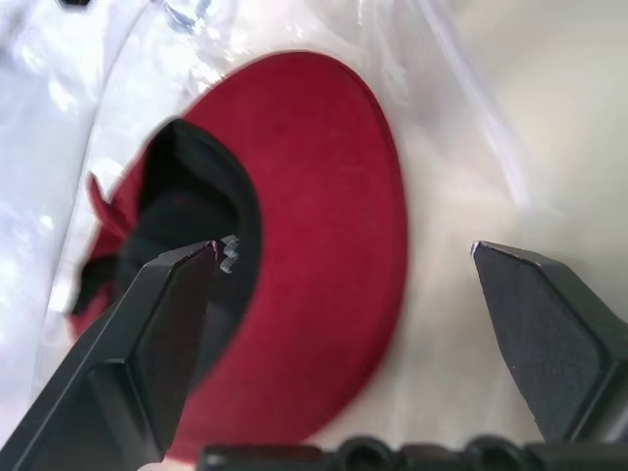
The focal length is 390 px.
Estimate the extra distance from the camera to the spot at pixel x=377, y=91 compared with the spot at pixel x=589, y=326. (Unit: centimeters)
9.1 centimeters
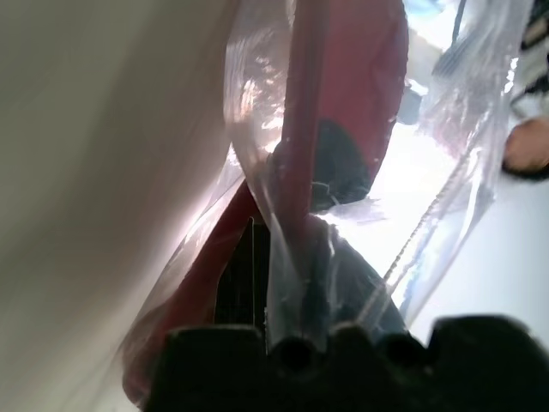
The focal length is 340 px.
Estimate the extra distance from the camera to the spot at pixel x=210, y=54 compared with the spot at pixel x=280, y=389. (Unit: centimeters)
9.8 centimeters
